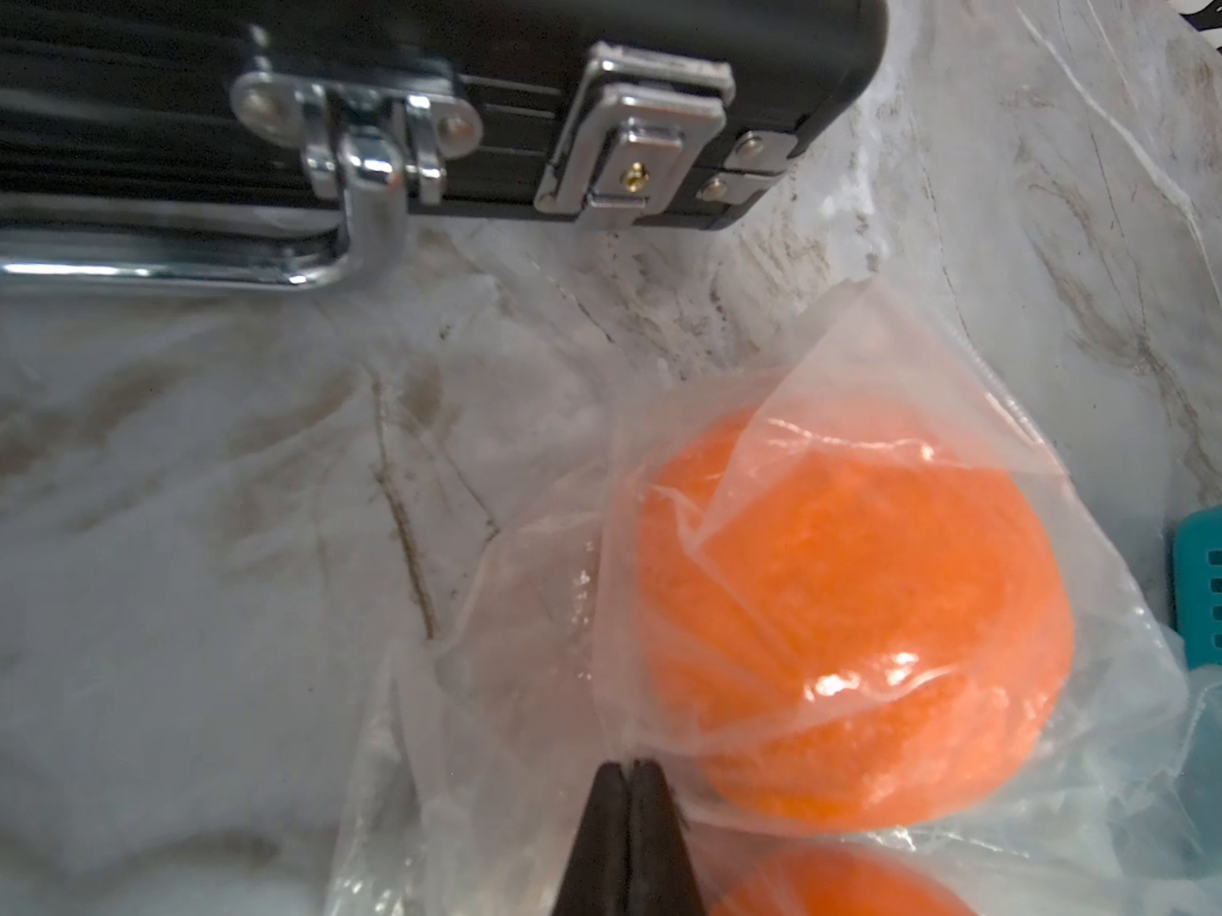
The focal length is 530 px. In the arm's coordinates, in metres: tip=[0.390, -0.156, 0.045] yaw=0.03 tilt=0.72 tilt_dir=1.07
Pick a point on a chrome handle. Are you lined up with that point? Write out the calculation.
Chrome handle: pixel (69, 257)
Spot straight below the gripper: (578, 739)
Error right in the image ≈ -0.093 m
Error up in the image ≈ 0.086 m
Image right, in the arm's axes = (cos(yaw), sin(yaw)) = (cos(0.03), sin(0.03)) = (1.000, 0.030)
Image up, in the arm's axes = (-sin(yaw), cos(yaw)) = (-0.030, 1.000)
Move = error right × image right + error up × image up = -0.093 × (1.000, 0.030) + 0.086 × (-0.030, 1.000) = (-0.096, 0.083) m
Target = tip + move = (0.390, -0.156) + (-0.096, 0.083) = (0.294, -0.073) m
Length of the move = √((-0.096)² + 0.083²) = 0.127 m
Lined up (within 0.02 m)? 0.127 ≥ 0.02, so no
